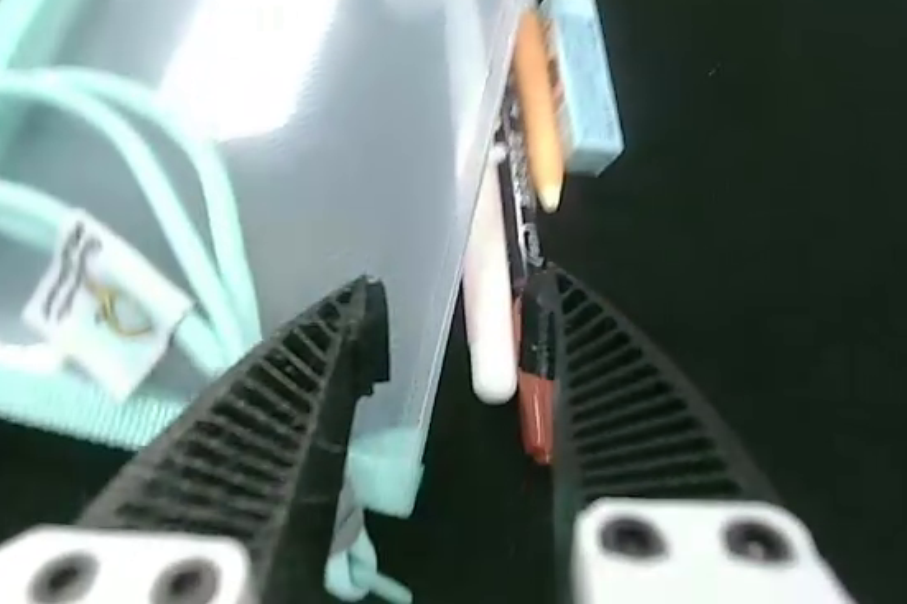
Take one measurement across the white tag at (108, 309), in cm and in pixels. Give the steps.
Physical size ~ 3.3 cm
Edges: (51, 262), (161, 353)
Size in pixels = sqrt((161 - 51)**2 + (353 - 262)**2) = 143 px
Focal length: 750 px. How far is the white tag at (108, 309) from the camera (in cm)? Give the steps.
Depth = focal length * physical size / size in pixels = 750 * 3.3 / 143 = 17.3 cm
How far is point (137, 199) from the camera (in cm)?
18.6
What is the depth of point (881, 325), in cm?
24.0
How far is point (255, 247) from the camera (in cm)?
19.0
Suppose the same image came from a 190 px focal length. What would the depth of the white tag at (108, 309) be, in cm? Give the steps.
Depth = focal length * physical size / size in pixels = 190 * 3.3 / 143 = 4.4 cm
